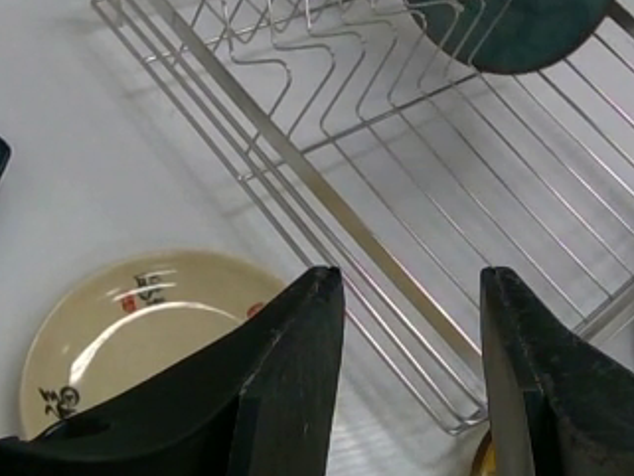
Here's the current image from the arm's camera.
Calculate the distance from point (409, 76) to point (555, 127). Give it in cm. ~13 centimetres
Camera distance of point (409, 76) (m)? ~0.61 metres
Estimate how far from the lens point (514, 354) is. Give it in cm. ~10 centimetres
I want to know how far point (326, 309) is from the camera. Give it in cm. ~13 centimetres
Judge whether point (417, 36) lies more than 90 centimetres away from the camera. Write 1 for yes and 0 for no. 0
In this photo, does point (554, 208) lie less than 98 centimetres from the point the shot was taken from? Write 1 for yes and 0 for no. 1
